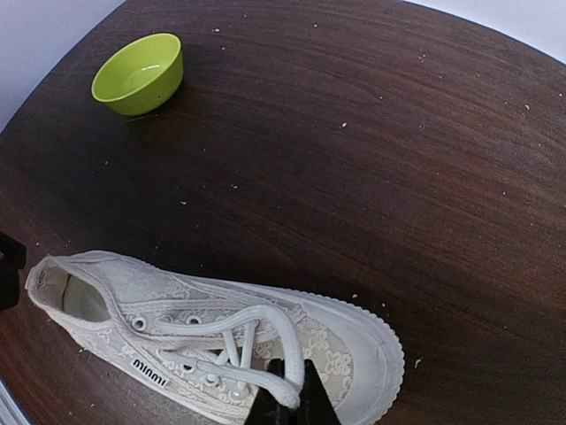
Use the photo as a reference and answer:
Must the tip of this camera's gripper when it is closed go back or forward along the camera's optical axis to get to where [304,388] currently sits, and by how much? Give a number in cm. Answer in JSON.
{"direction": "back", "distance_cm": 2.1}

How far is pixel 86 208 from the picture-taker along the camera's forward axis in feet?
0.866

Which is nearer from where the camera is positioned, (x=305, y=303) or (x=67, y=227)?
(x=305, y=303)

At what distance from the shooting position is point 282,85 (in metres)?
0.294

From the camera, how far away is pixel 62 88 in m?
0.379

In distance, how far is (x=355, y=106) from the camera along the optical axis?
10.67 inches

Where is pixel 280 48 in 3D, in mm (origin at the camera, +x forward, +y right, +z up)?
(323, -8, 194)

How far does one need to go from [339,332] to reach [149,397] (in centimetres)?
15.9

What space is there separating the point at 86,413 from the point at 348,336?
0.777ft

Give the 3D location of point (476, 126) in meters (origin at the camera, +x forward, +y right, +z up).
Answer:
(0.247, 0.185, 0.083)

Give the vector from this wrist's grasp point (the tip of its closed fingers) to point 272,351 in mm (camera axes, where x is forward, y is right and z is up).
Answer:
(67, -10, -26)

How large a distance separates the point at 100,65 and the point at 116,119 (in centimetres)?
16.9

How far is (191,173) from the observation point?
0.262m

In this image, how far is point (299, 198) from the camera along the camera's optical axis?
0.780ft

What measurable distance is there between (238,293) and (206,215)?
95 millimetres

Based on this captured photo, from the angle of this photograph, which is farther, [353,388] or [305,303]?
[305,303]

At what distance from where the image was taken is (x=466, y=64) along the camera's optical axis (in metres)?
0.285

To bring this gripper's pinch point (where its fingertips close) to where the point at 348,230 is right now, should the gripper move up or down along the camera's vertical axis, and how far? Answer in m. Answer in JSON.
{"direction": "up", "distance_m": 0.040}

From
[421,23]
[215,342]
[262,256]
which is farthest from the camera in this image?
[421,23]

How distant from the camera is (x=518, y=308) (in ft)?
0.578

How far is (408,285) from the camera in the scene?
199mm

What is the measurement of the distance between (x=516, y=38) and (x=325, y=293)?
469mm

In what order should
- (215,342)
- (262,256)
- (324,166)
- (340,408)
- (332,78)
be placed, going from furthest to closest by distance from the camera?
(332,78) → (324,166) → (262,256) → (215,342) → (340,408)

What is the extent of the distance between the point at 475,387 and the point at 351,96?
276 mm

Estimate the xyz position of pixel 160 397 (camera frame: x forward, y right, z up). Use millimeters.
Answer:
(183, -96, -142)

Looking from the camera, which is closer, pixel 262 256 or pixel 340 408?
pixel 340 408

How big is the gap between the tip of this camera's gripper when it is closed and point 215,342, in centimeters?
7.5
